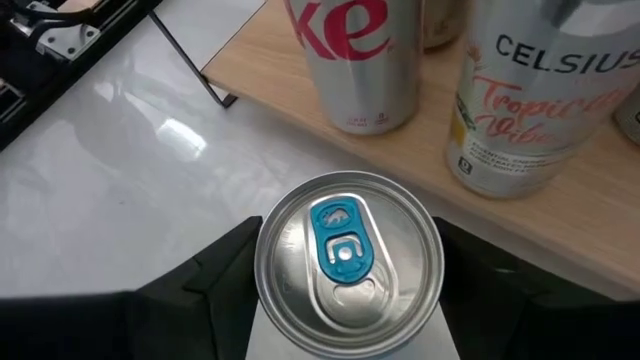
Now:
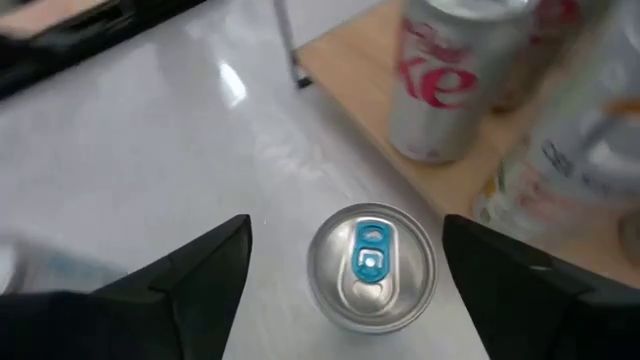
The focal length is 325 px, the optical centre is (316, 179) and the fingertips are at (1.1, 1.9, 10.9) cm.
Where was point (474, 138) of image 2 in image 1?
[419, 85]
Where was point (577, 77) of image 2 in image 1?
out of view
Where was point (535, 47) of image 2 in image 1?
out of view
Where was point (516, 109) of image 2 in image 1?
[453, 42]
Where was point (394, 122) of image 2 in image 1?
[326, 100]
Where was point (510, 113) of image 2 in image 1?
[447, 47]
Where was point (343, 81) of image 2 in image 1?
[262, 81]
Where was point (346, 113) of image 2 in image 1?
[279, 114]
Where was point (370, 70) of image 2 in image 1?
[285, 58]
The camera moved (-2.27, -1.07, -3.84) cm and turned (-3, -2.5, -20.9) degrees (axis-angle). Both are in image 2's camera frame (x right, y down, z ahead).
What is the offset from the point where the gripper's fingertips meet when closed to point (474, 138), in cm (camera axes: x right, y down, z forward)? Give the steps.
In image 1: (419, 85)
Lens distortion: small
With the camera's turn undone = (419, 85) rotated by (3, 2.5, 20.9) degrees = (467, 112)
Parallax in y = 112 - 138 = -26 px
Pixels from centre = 112 - 179 = -67 px
Depth = (focal length * move down - pixels from centre * move ahead) / parallax = (325 * (-1.07) - (-67) * (-3.84)) / (-26) = (-347.75 - 257.28) / (-26) = -605.03 / (-26) = 23.3 cm
Right of the camera = (x - centre x) * depth / focal length = (474 - 316) * 23.3 / 325 = 11.3 cm
Down from the camera = (y - centre y) * depth / focal length = (138 - 179) * 23.3 / 325 = -2.9 cm
Offset = (right, down, depth) - fingertips = (11.3, -2.9, 23.3) - (1.1, 1.9, 10.9) = (10.2, -4.8, 12.4) cm
Between the fingers? no
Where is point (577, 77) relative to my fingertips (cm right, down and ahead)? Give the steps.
In image 1: out of view, so can't triangulate
Estimated depth ≈ 12.8 cm
Right of the camera = (x - centre x) * depth / focal length = (577 - 316) * 12.8 / 325 = 10.3 cm
Down from the camera = (y - centre y) * depth / focal length = (77 - 179) * 12.8 / 325 = -4.0 cm
Offset = (right, down, depth) - fingertips = (10.3, -4.0, 12.8) - (1.1, 1.9, 10.9) = (9.2, -5.9, 1.9) cm
Between the fingers? no
